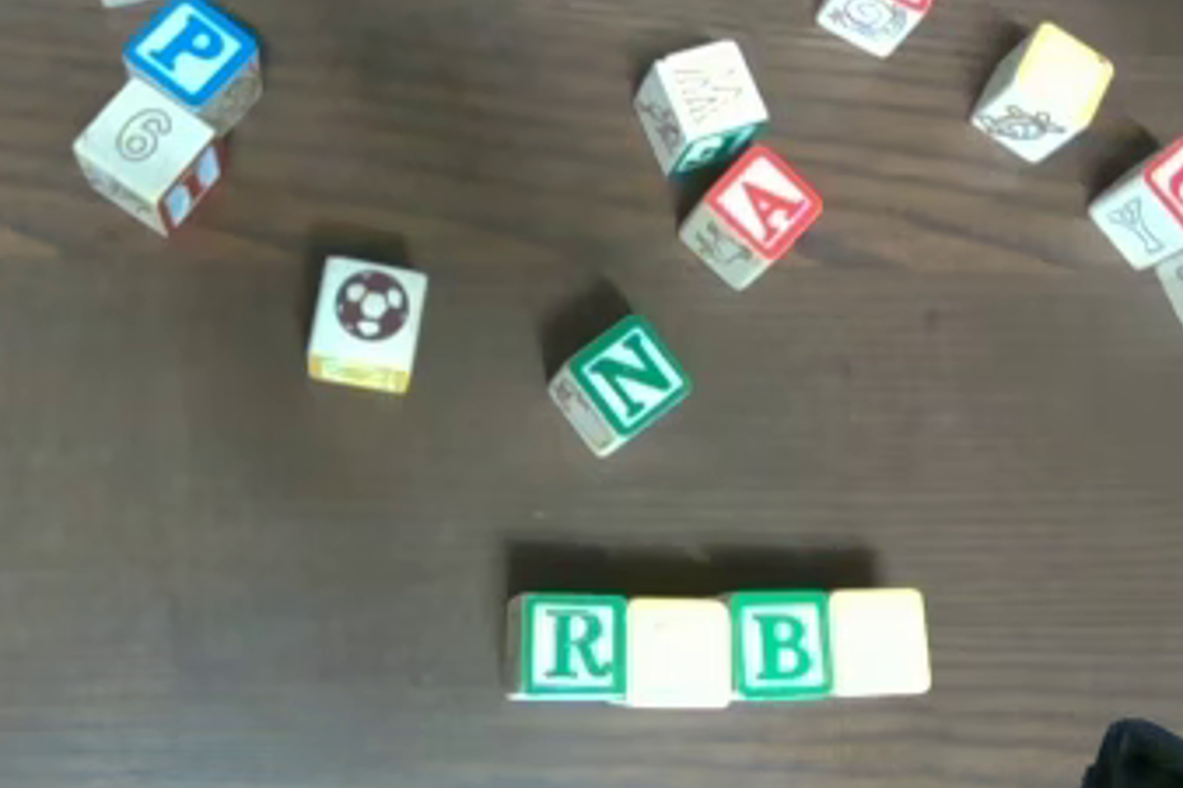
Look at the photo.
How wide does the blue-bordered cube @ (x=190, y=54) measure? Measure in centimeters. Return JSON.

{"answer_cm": 3.8}

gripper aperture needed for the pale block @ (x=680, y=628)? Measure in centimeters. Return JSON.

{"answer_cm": 3.0}

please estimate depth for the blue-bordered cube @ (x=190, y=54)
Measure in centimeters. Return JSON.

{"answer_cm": 33.9}

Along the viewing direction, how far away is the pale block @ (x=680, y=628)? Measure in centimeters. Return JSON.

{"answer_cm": 32.2}

